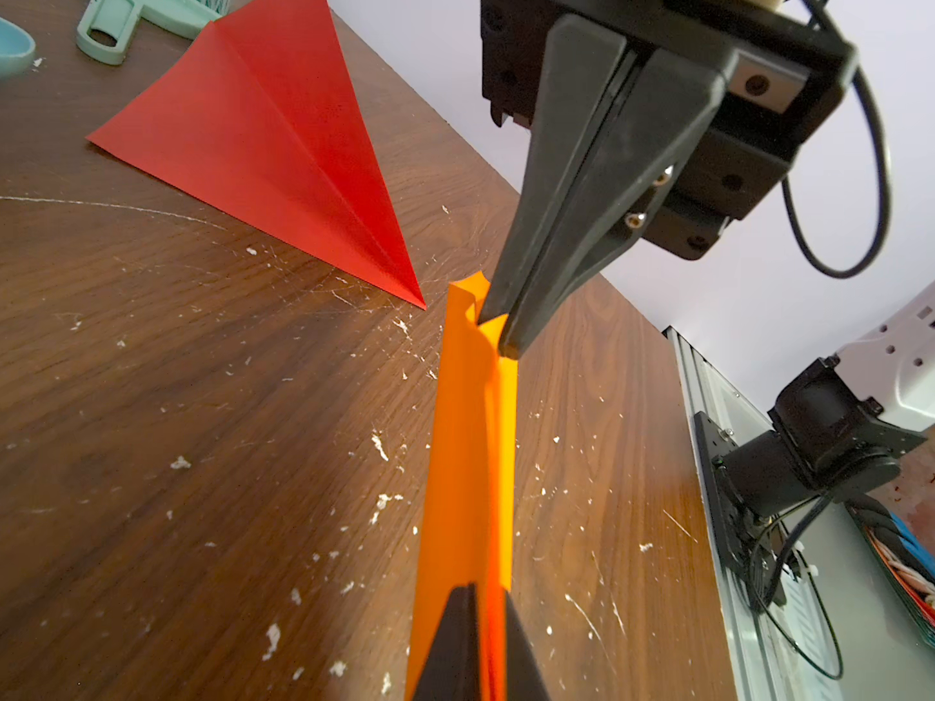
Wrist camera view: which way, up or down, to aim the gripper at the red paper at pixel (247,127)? Up.
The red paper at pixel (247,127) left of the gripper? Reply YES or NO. YES.
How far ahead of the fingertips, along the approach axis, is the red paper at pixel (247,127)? 25.7 cm.
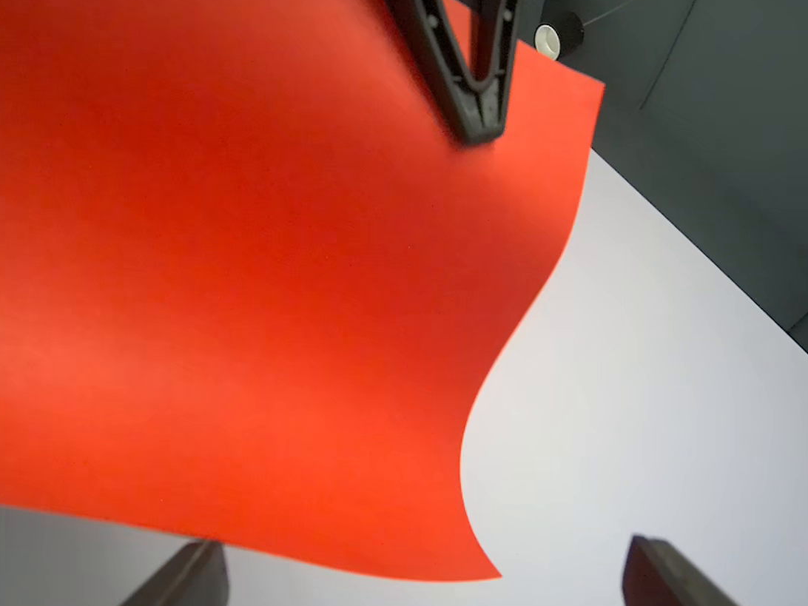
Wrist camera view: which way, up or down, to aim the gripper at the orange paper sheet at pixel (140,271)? Up.
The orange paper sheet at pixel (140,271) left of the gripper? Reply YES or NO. YES.
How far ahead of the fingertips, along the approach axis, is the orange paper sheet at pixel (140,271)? 3.8 cm.
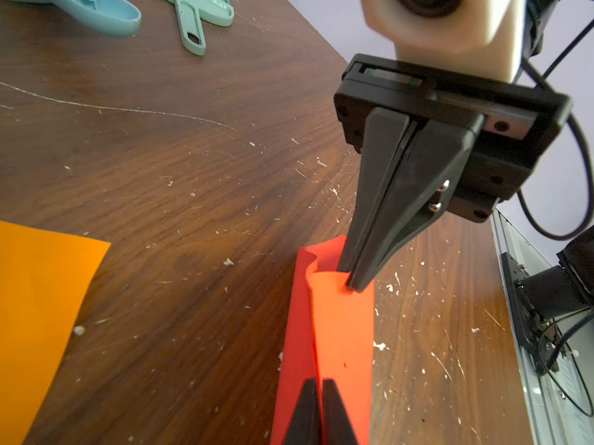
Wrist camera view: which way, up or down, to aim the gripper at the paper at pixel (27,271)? Up.
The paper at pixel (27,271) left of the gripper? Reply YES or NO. YES.
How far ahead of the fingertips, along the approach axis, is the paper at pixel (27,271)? 2.7 cm.
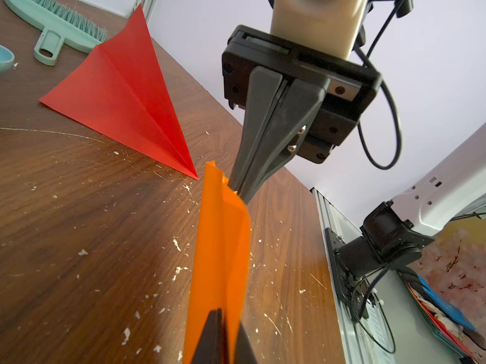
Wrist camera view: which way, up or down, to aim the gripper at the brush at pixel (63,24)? Up.
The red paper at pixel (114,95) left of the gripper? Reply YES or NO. YES.
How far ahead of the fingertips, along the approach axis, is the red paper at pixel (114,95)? 25.6 cm.
